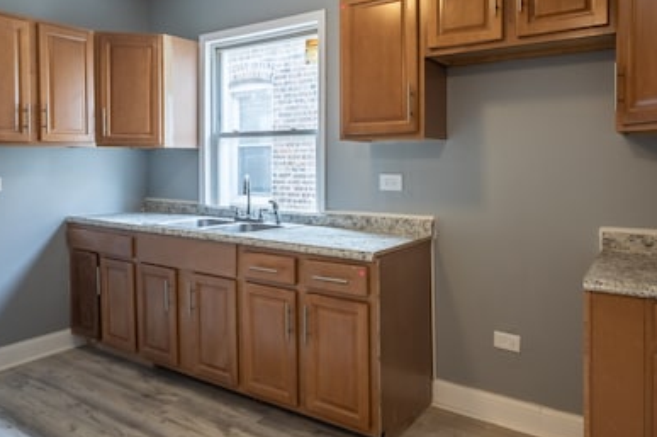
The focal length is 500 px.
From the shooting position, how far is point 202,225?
3393 millimetres

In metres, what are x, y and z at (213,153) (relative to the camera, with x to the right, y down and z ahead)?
(-0.88, -0.50, 3.79)

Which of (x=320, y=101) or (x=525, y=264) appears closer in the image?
(x=525, y=264)

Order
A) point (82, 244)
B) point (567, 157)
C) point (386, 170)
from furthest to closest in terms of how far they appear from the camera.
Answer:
point (82, 244) > point (386, 170) > point (567, 157)

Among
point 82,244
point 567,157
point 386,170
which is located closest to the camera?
point 567,157

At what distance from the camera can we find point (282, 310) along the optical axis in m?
2.63

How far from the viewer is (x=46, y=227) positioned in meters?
3.62

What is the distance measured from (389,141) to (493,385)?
1395mm

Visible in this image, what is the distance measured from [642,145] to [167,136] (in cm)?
290

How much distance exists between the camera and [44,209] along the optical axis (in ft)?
11.8

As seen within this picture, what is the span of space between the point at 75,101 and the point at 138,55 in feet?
1.74

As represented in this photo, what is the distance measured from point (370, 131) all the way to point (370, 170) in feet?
1.36

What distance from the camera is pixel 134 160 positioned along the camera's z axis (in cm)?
415

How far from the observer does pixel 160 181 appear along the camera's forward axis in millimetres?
4128

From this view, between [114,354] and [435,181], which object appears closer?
[435,181]

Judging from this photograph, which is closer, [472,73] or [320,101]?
[472,73]

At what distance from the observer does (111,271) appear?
3.46 m

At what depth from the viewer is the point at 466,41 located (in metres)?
2.29

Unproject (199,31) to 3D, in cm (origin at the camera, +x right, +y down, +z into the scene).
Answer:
(-98, -143, 373)

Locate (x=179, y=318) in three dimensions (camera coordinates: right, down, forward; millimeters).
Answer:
(-901, 595, 3096)

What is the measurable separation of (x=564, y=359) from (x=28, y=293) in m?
3.40

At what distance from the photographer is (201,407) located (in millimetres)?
2865

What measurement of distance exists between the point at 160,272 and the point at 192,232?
0.41m
